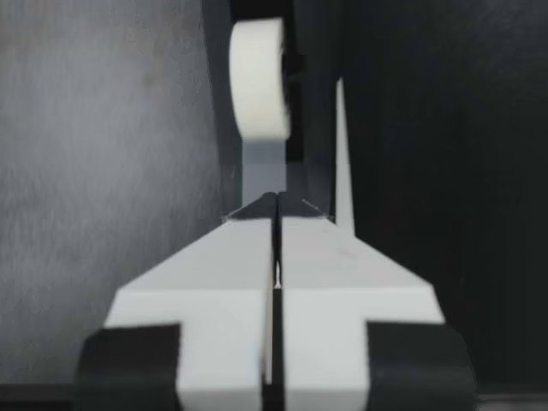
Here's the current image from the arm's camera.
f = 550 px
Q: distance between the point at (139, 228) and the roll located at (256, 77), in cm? 12.1cm.
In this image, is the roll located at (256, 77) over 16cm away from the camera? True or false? True.
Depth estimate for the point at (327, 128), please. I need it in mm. 247mm.
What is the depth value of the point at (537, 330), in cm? 26.9cm.
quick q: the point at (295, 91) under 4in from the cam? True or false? False.
